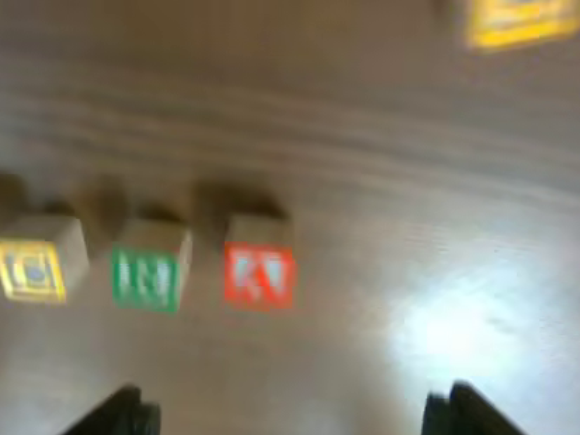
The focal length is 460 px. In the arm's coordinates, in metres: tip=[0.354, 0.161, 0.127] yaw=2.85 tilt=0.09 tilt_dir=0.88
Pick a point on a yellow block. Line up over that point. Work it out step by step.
Yellow block: pixel (27, 261)
Going straight down, the gripper lands at: (277, 181)
Gap right in the image ≈ -0.112 m
Gap up in the image ≈ -0.030 m
Image right, in the arm's axes = (cos(yaw), sin(yaw)) = (cos(2.85), sin(2.85)) = (-0.958, 0.287)
Image up, in the arm's axes = (-sin(yaw), cos(yaw)) = (-0.287, -0.958)
Move = gap right · image right + gap up · image up = -0.112 · (-0.958, 0.287) + (-0.030) · (-0.287, -0.958) = (0.116, -0.003) m
New position = tip + move = (0.354, 0.161) + (0.116, -0.003) = (0.470, 0.158) m
Distance to move = √(0.116² + (-0.003)²) = 0.116 m
Lined up before the move (within 0.02 m)? 0.116 ≥ 0.02, so no
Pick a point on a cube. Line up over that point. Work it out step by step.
Cube: pixel (152, 251)
Going straight down, the gripper lands at: (277, 181)
Gap right in the image ≈ -0.055 m
Gap up in the image ≈ -0.026 m
Image right, in the arm's axes = (cos(yaw), sin(yaw)) = (cos(2.85), sin(2.85)) = (-0.958, 0.287)
Image up, in the arm's axes = (-sin(yaw), cos(yaw)) = (-0.287, -0.958)
Move = gap right · image right + gap up · image up = -0.055 · (-0.958, 0.287) + (-0.026) · (-0.287, -0.958) = (0.060, 0.009) m
New position = tip + move = (0.354, 0.161) + (0.060, 0.009) = (0.414, 0.170) m
Distance to move = √(0.060² + 0.009²) = 0.061 m
Lined up before the move (within 0.02 m)? 0.061 ≥ 0.02, so no
